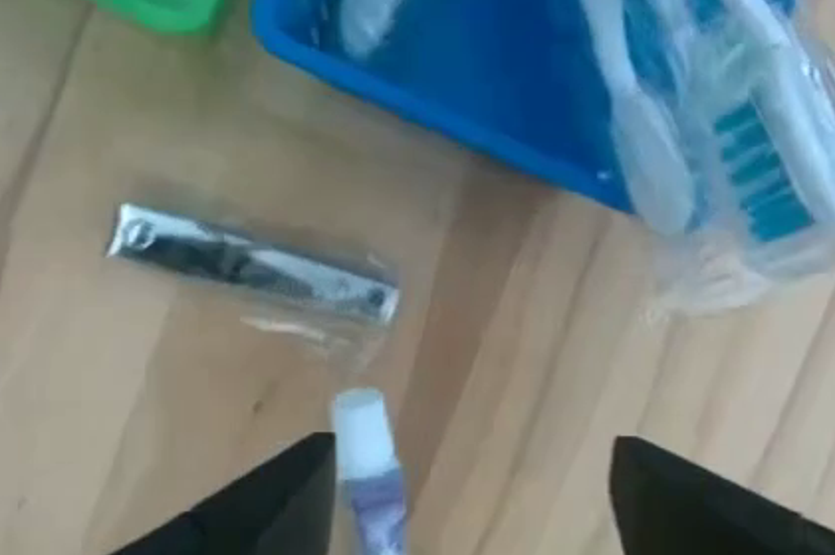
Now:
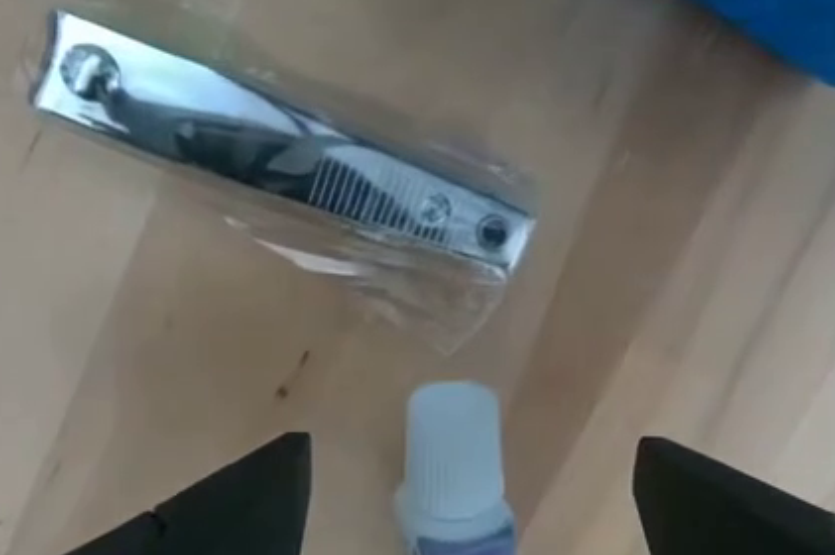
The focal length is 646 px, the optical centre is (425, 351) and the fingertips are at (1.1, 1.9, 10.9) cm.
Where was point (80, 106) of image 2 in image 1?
[131, 251]
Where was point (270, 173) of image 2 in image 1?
[242, 276]
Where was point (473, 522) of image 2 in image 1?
[374, 466]
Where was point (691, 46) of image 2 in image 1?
[487, 179]
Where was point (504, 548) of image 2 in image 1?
[398, 480]
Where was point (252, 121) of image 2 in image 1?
[230, 249]
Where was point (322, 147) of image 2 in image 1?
[271, 259]
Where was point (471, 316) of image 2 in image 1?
[368, 349]
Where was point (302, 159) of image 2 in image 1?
[260, 266]
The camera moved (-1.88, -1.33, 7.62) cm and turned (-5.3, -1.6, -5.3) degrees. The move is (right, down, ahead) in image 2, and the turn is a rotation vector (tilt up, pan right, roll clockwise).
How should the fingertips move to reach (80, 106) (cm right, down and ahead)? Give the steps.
Same point in image 1: (131, 251)
Lens distortion: small
Corrected for the turn = (131, 251) rotated by (5.3, 1.6, 5.3) degrees = (160, 164)
Shift in x = 160 - 80 = 80 px
Pixels from centre = 160 - 425 = -265 px
Depth = (focal length * move right - pixels from centre * move ahead) / shift = (646 * (-1.88) - (-265) * 7.62) / 80 = (-1214.48 - (-2019.3)) / 80 = 804.82 / 80 = 10.1 cm
Right of the camera = (x - centre x) * depth / focal length = (80 - 425) * 10.1 / 646 = -5.4 cm
Down from the camera = (y - centre y) * depth / focal length = (106 - 351) * 10.1 / 646 = -3.8 cm
Offset = (right, down, depth) - fingertips = (-5.4, -3.8, 10.1) - (1.1, 1.9, 10.9) = (-6.5, -5.7, -0.8) cm
Is that point where the fingertips would close? no
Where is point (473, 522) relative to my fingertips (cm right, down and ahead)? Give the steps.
Same point in image 1: (374, 466)
Lens distortion: small
Corrected for the turn = (374, 466) rotated by (5.3, 1.6, 5.3) degrees = (385, 401)
Shift in y = 401 - 522 = -121 px
Pixels from centre = 401 - 351 = 50 px
Depth = (focal length * move down - pixels from centre * move ahead) / shift = (646 * (-1.33) - 50 * 7.62) / (-121) = (-859.18 - 381) / (-121) = -1240.18 / (-121) = 10.2 cm
Right of the camera = (x - centre x) * depth / focal length = (473 - 425) * 10.2 / 646 = 0.8 cm
Down from the camera = (y - centre y) * depth / focal length = (522 - 351) * 10.2 / 646 = 2.7 cm
Offset = (right, down, depth) - fingertips = (0.8, 2.7, 10.2) - (1.1, 1.9, 10.9) = (-0.3, 0.8, -0.7) cm
Is that point where the fingertips would close? yes
